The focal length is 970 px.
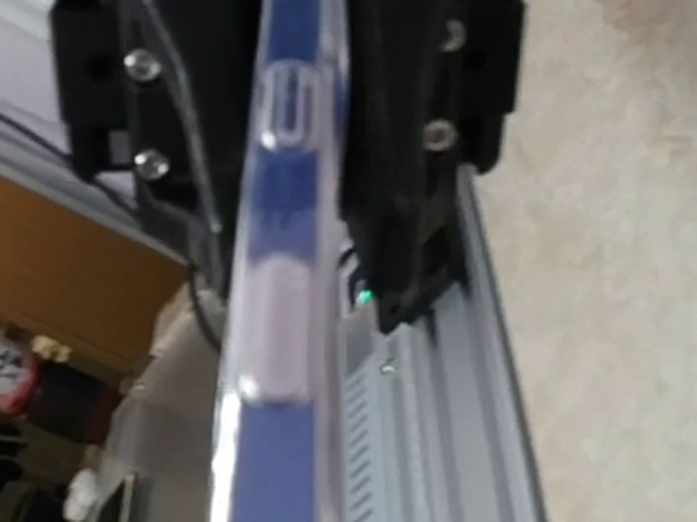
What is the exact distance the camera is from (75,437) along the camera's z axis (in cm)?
101.1

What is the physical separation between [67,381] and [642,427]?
76.2 centimetres

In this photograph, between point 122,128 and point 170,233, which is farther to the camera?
point 122,128

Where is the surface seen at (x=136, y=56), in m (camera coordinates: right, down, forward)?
(-0.040, -0.039, 0.179)

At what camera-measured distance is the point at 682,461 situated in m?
0.336

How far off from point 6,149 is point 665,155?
57.9cm

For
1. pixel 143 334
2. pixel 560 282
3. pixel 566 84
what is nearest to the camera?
pixel 560 282

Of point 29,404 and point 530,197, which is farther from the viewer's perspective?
point 29,404

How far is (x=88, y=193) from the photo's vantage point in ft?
2.725

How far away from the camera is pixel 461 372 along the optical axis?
0.485 meters

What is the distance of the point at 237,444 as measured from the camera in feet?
0.278

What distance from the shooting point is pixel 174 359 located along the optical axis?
35.77 inches

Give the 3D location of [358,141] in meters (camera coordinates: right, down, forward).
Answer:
(0.002, -0.018, 0.147)

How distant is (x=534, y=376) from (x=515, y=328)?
3.7 centimetres

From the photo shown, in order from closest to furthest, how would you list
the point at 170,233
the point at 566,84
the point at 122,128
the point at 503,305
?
1. the point at 170,233
2. the point at 122,128
3. the point at 503,305
4. the point at 566,84

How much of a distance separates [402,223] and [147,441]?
0.770 m

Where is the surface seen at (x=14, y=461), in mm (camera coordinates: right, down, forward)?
(-1118, 674, 3093)

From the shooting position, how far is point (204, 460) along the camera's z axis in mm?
718

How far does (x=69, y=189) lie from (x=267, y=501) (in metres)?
0.789

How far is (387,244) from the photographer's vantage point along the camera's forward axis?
0.141 m

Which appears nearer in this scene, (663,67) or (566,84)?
(663,67)

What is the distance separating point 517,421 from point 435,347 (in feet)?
0.323

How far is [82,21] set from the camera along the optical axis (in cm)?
20.0
